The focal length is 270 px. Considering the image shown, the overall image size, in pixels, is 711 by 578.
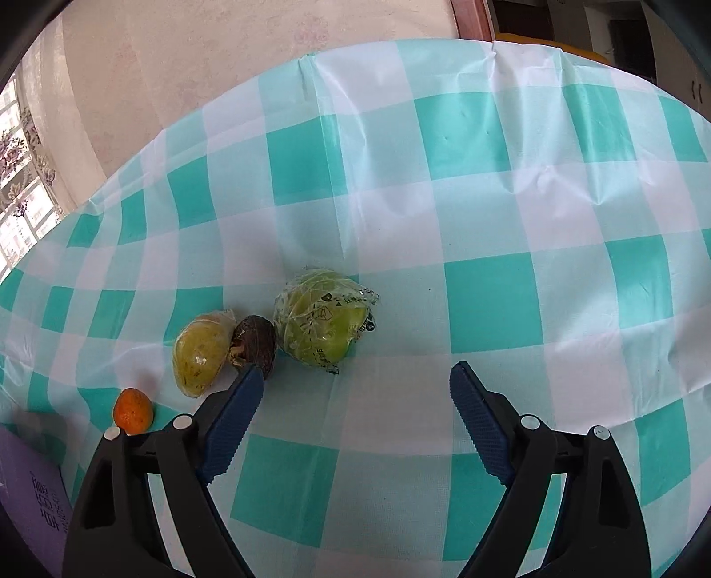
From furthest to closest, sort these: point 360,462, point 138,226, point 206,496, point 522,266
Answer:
point 138,226 → point 522,266 → point 360,462 → point 206,496

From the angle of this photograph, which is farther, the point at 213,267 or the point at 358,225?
the point at 213,267

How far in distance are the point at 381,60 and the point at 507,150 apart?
10.3cm

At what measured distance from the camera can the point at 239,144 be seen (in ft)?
0.563

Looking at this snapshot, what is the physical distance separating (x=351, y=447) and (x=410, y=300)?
9.4cm

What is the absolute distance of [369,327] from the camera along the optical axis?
17.3 centimetres

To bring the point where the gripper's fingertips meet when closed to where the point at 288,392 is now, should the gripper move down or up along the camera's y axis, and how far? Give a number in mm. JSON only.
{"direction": "down", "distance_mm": 24}

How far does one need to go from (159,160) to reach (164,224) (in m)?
0.067

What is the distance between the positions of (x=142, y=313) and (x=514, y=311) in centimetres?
30.3

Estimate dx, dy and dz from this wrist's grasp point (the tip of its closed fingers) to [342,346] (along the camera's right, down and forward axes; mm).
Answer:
(-10, -8, 26)

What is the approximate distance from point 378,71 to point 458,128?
65mm

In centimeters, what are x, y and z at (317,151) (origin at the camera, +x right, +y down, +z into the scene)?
(-2.7, -9.7, 16.6)

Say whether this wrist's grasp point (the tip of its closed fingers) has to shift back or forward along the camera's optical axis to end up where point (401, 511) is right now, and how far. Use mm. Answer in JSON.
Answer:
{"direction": "back", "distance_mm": 31}

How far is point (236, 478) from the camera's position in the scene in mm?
123

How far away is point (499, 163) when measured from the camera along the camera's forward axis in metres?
0.146

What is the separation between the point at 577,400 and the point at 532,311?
6.0cm

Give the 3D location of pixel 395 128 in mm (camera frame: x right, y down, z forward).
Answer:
(24, -108, 153)

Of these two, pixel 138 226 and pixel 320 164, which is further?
pixel 138 226

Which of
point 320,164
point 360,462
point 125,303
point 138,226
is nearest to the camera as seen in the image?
point 360,462

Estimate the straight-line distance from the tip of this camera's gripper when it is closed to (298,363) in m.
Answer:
0.059

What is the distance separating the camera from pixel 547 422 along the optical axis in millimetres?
105

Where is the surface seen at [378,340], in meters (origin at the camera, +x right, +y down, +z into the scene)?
(0.013, 0.028, 0.167)

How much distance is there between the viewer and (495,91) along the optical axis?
0.124m

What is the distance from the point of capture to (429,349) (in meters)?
0.154

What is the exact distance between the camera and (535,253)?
143 millimetres

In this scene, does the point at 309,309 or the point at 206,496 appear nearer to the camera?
the point at 206,496

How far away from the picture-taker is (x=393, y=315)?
0.560ft
